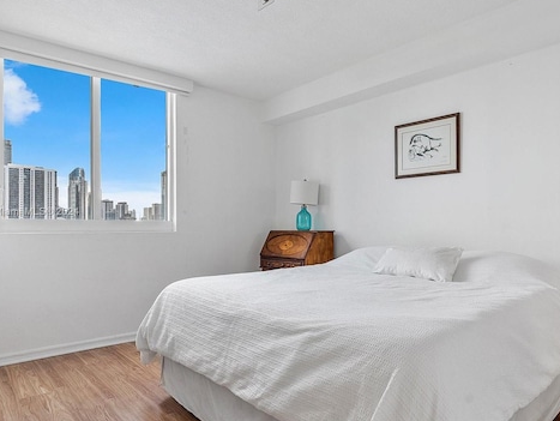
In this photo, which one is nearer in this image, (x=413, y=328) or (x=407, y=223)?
(x=413, y=328)

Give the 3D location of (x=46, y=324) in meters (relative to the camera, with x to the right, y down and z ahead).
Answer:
(-1.86, 0.91, 3.37)

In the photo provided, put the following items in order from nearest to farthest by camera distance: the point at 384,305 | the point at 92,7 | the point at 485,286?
the point at 384,305 < the point at 485,286 < the point at 92,7

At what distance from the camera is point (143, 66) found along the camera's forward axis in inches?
147

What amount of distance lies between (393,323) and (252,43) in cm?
256

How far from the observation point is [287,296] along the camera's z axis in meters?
1.97

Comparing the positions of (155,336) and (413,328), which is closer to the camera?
(413,328)

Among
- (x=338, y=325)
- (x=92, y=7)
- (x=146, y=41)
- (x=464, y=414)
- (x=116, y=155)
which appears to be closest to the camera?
(x=464, y=414)

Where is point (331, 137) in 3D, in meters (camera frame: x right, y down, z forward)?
(0.54, -0.76, 4.15)

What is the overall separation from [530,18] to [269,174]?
9.99 feet

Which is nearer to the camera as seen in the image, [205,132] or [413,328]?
[413,328]

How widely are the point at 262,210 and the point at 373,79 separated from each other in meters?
2.02

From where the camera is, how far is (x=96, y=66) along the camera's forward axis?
11.5 ft

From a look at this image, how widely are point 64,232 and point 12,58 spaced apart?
138 centimetres

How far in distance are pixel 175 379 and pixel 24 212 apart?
200cm

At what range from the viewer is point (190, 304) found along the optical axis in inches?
85.4

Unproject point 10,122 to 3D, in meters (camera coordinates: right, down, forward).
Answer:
(-2.10, -0.69, 3.32)

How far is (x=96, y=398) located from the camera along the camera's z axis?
250cm

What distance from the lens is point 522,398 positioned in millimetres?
1380

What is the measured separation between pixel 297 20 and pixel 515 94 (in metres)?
1.64

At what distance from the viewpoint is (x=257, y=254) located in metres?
4.71

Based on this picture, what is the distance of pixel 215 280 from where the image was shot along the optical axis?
8.10ft

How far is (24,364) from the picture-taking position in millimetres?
3201
